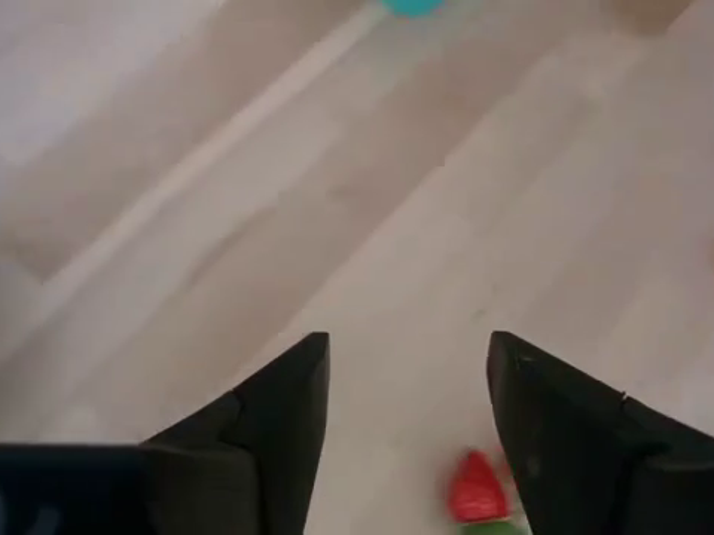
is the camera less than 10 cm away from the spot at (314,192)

No.

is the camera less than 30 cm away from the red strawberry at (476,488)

Yes.

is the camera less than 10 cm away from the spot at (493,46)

No.

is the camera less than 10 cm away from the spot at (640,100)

No.

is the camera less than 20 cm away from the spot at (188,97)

No.

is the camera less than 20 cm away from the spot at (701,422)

No.

